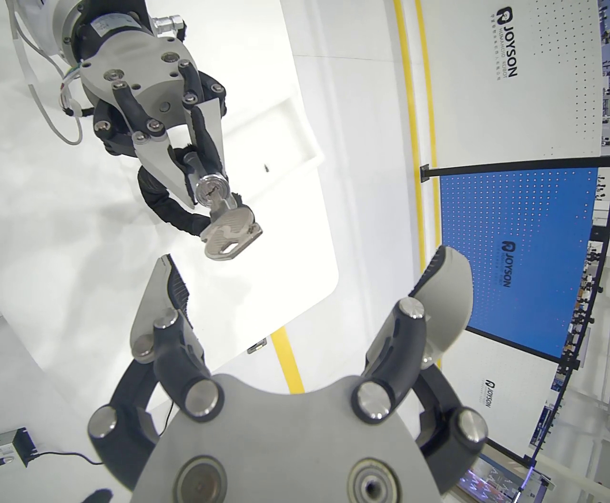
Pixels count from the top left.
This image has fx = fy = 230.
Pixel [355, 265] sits 5.4 ft from the camera.
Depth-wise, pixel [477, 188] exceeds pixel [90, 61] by 5.4 ft.
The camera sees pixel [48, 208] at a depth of 1.0 ft.
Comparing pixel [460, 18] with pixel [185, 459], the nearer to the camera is pixel [185, 459].
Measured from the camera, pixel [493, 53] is 4.3 ft away.
